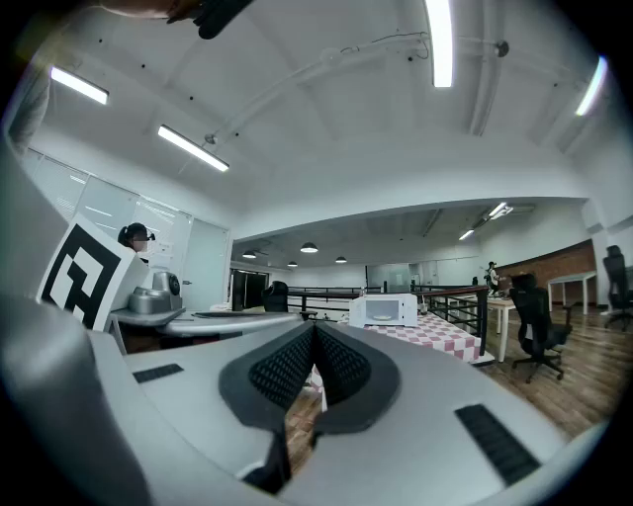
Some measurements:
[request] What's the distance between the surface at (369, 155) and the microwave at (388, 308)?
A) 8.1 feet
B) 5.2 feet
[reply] A) 8.1 feet
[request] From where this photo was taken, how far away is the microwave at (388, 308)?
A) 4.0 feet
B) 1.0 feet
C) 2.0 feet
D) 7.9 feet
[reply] A) 4.0 feet
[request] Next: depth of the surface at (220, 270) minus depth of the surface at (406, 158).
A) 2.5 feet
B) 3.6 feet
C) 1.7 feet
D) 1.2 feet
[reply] B) 3.6 feet
